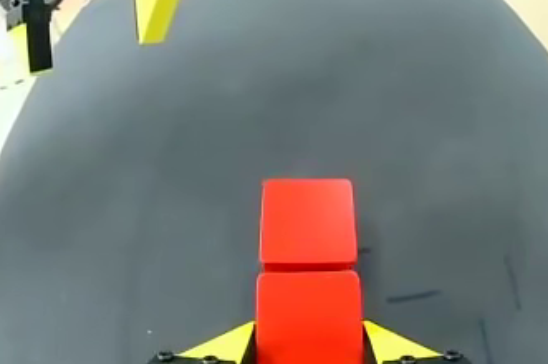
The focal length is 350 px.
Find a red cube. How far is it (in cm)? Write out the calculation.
Pixel: (308, 311)
Opposite edges: (255, 322), (361, 322)
Size in pixels = 361 - 255 = 106 px
Actual size ≈ 2.9 cm
Distance from the camera = focal length × actual size / size in pixels = 350 × 2.9 / 106 = 9.6 cm
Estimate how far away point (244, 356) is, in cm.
8.5
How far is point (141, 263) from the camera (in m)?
0.224
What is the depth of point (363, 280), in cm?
22.0
